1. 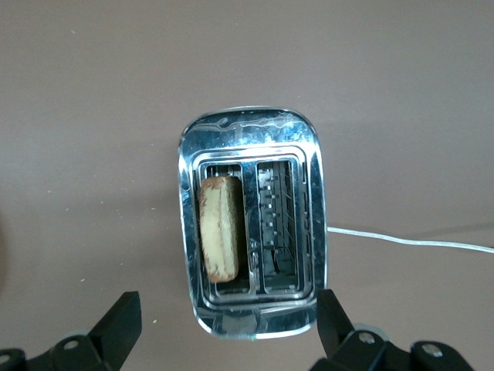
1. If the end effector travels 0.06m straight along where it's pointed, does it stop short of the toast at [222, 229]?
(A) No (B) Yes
B
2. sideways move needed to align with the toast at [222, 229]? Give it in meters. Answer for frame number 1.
left by 0.013m
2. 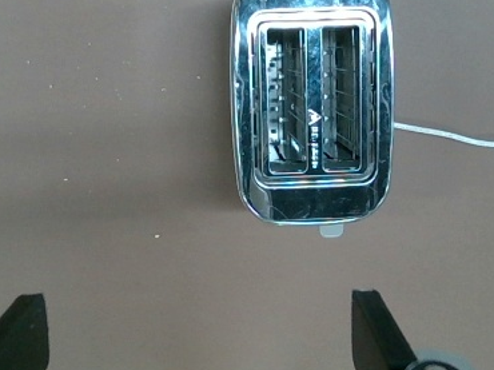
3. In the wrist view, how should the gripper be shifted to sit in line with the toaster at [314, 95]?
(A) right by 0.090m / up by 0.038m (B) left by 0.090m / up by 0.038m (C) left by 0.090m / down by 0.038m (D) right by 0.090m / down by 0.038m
A
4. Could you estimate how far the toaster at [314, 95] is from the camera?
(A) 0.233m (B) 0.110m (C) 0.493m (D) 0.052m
C
